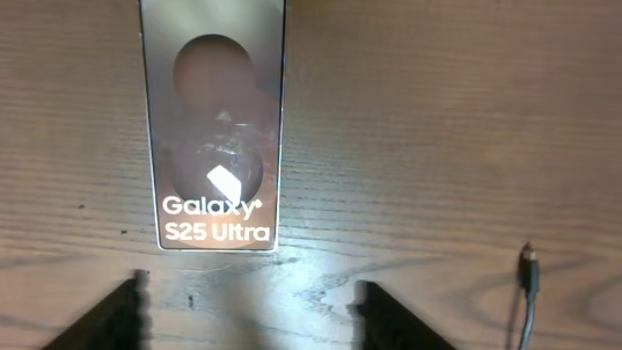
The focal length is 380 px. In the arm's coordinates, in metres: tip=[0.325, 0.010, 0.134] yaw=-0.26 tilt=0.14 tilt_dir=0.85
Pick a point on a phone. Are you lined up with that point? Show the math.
Phone: at (213, 16)
Going straight down, the gripper lands at: (245, 151)
Gap right in the picture ≈ -0.016 m
Gap up in the picture ≈ 0.073 m
Picture right, in the arm's axes = (cos(yaw), sin(yaw)) = (cos(-0.26), sin(-0.26)) = (0.966, -0.257)
Picture up, in the arm's axes = (-sin(yaw), cos(yaw)) = (0.257, 0.966)
Move = gap right * picture right + gap up * picture up = -0.016 * (0.966, -0.257) + 0.073 * (0.257, 0.966) = (0.003, 0.075) m
New position = tip + move = (0.325, 0.010) + (0.003, 0.075) = (0.328, 0.085) m
Length of the move = sqrt(0.003^2 + 0.075^2) = 0.075 m
Lined up (within 0.02 m)? 0.075 >= 0.02, so no
